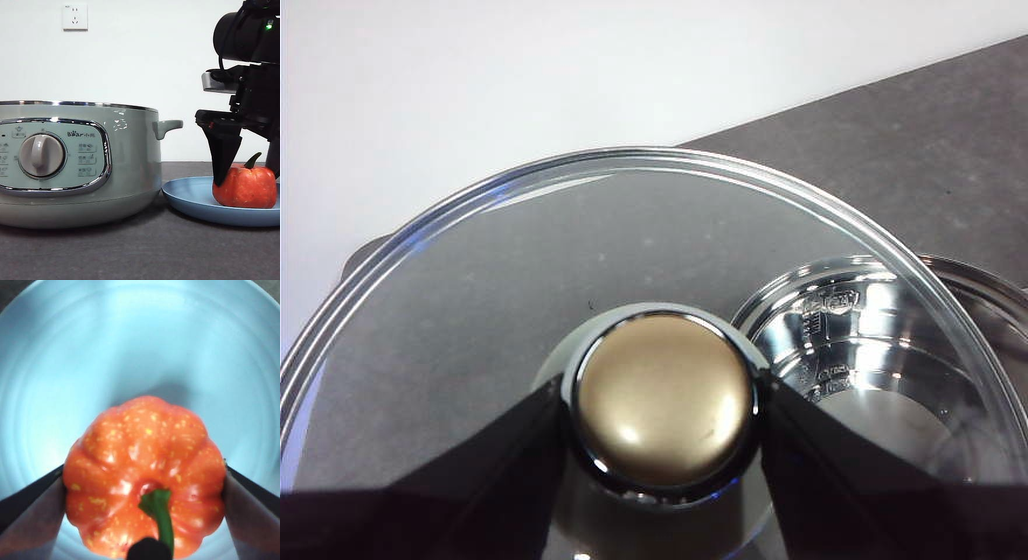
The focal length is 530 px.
How far is it from the lid near (490, 303) over to the spot at pixel (297, 112)? Give it in m.
0.337 m
Which is closer to the camera if you compare the spot at pixel (690, 139) and the lid near (490, 303)?
The lid near (490, 303)
Depth of the spot at pixel (297, 112) from the viewer? Give it in m.
0.665 m
Depth reading at the spot at pixel (611, 59)? Give it in m.
0.717 m
Looking at this photo, what's the depth of the spot at pixel (810, 132)? Give it in m.
0.811 m
What's the distance from my viewpoint to the spot at pixel (772, 424)? Give it in m.
0.109 m
Say the depth of the spot at pixel (682, 501). Give it in m.
0.102 m
